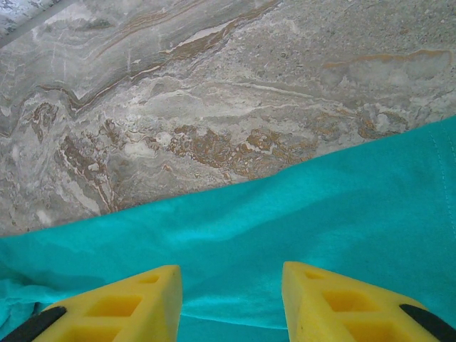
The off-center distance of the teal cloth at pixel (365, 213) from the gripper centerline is 7.9 centimetres right.
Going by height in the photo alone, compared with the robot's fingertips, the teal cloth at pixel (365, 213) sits higher.
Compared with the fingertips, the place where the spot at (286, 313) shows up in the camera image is lower.
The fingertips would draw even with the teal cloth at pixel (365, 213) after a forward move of 6.7 centimetres.
